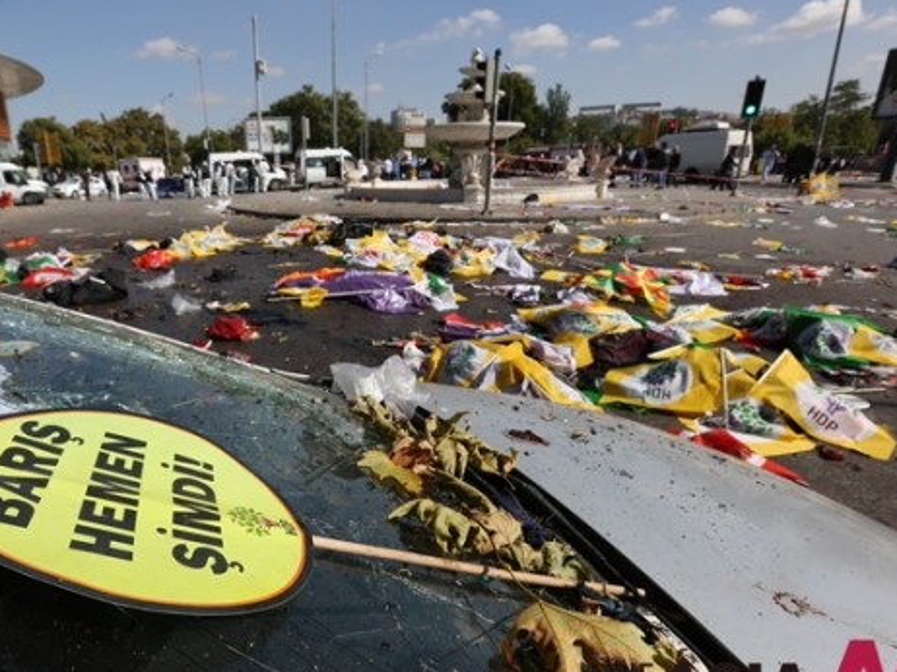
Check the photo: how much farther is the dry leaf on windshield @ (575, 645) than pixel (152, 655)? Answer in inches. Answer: 3.6 inches
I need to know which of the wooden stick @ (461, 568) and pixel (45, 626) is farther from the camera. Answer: the wooden stick @ (461, 568)
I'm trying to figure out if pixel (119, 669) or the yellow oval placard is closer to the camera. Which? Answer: pixel (119, 669)
